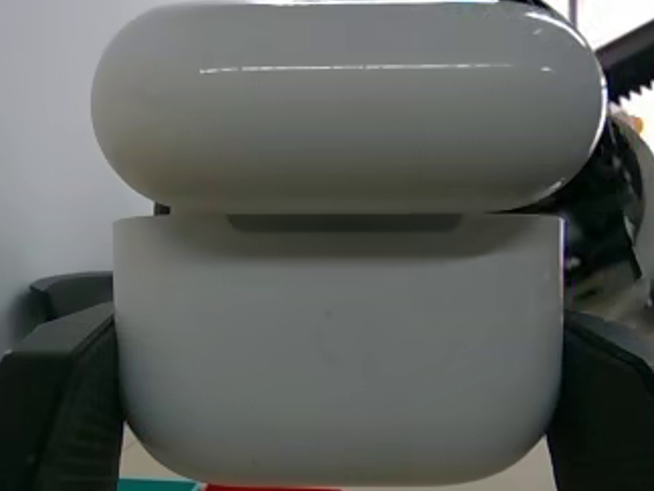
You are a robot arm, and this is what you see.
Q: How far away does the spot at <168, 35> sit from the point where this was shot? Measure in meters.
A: Approximately 0.075m.
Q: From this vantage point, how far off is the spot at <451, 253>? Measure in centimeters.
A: Approximately 8.4cm.
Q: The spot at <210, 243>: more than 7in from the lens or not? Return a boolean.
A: False
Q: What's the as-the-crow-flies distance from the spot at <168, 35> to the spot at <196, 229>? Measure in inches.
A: Approximately 0.8in.
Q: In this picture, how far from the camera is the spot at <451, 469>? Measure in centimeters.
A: Approximately 8.5cm.
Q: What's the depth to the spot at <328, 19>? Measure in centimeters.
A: Approximately 7.5cm.
